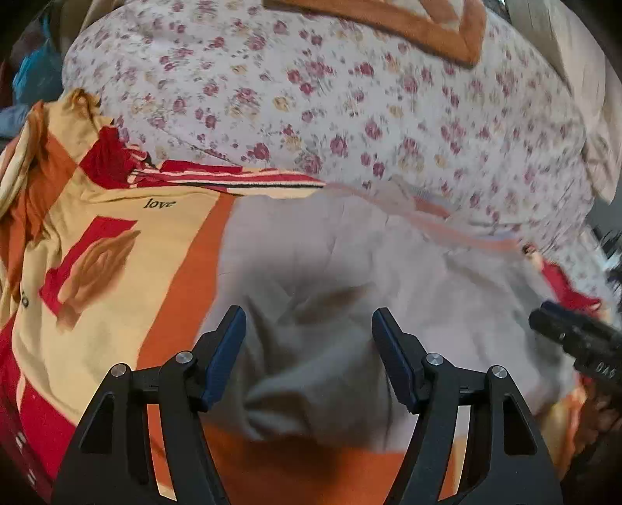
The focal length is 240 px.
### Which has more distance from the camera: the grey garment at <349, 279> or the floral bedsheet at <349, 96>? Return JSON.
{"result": "floral bedsheet"}

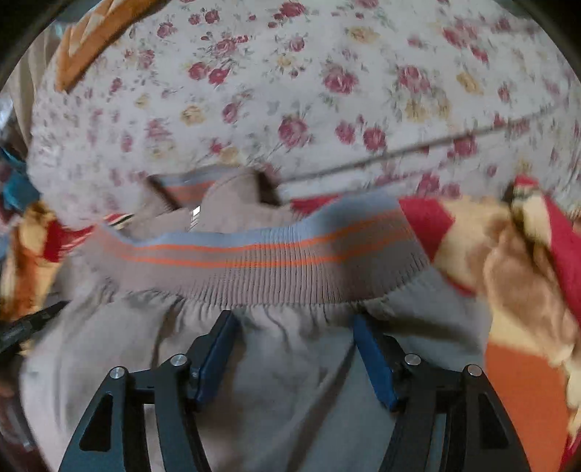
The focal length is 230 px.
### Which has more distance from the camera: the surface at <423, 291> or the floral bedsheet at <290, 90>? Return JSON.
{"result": "floral bedsheet at <290, 90>"}

